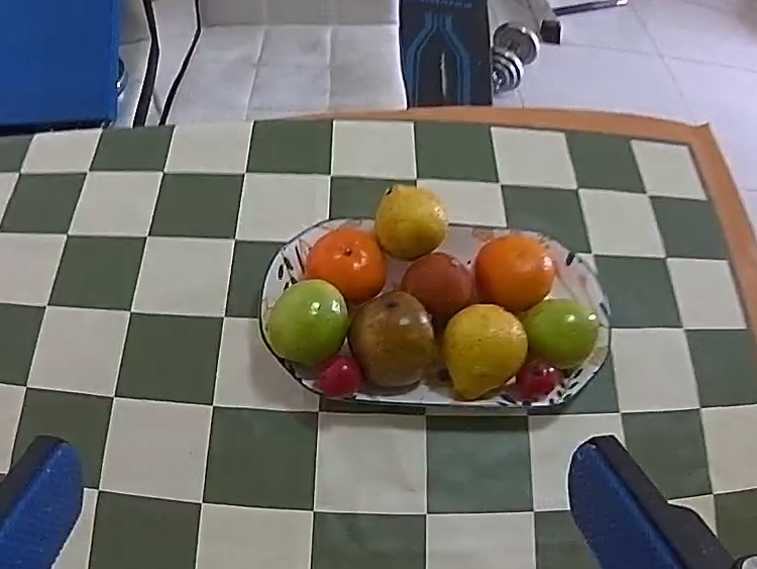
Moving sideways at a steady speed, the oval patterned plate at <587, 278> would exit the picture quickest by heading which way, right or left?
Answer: Right
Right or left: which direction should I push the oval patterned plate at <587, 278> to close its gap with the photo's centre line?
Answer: Left
